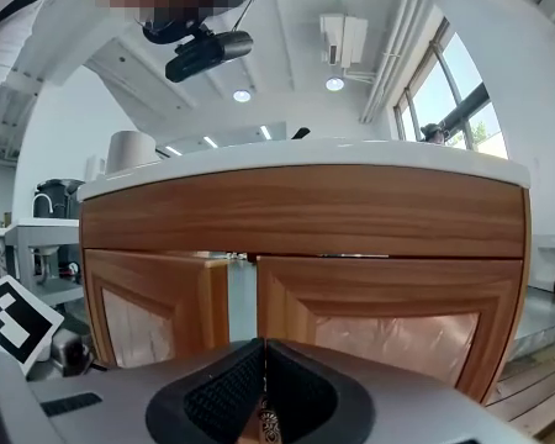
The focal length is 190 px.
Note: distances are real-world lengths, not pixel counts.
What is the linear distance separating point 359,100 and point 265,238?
8.585 metres

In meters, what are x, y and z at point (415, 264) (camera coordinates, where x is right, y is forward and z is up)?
(0.126, 0.147, -0.035)

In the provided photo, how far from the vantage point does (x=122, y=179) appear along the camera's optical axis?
0.204m

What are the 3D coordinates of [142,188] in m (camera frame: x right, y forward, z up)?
(-0.163, 0.195, 0.046)

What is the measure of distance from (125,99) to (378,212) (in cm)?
1011.6

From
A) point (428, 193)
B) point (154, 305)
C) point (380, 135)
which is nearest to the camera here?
point (428, 193)

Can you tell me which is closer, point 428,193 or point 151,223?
point 428,193

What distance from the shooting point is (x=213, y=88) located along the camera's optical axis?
667.9 centimetres

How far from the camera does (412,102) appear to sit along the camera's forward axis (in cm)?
420.5

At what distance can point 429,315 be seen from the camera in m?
0.142

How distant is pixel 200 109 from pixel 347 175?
9.580 m

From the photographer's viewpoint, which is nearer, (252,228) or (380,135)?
(252,228)

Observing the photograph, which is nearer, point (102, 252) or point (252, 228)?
point (252, 228)

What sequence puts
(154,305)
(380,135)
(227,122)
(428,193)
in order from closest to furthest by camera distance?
(428,193)
(154,305)
(380,135)
(227,122)

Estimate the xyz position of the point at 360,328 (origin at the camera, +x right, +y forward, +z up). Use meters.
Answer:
(0.082, 0.154, -0.100)

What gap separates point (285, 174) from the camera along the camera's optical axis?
169 millimetres

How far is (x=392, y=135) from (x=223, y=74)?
20.700ft

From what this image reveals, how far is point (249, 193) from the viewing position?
173 millimetres

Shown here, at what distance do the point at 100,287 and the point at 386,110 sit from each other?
7436 millimetres

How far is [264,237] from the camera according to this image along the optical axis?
0.167m

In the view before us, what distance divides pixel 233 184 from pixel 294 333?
0.155 m

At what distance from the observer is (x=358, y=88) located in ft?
20.174

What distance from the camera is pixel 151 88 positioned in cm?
584.1
